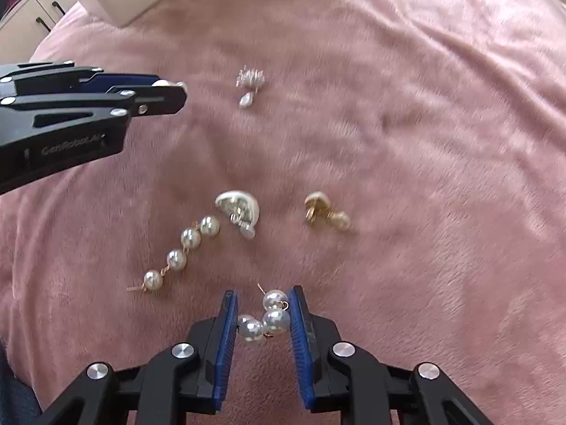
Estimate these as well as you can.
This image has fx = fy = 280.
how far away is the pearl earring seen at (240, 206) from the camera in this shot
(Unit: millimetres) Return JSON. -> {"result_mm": 158}
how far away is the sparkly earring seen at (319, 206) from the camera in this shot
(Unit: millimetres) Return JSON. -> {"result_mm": 151}
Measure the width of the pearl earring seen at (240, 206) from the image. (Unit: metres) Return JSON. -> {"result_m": 0.026}
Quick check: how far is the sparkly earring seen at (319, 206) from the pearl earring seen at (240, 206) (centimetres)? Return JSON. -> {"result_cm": 4.4}
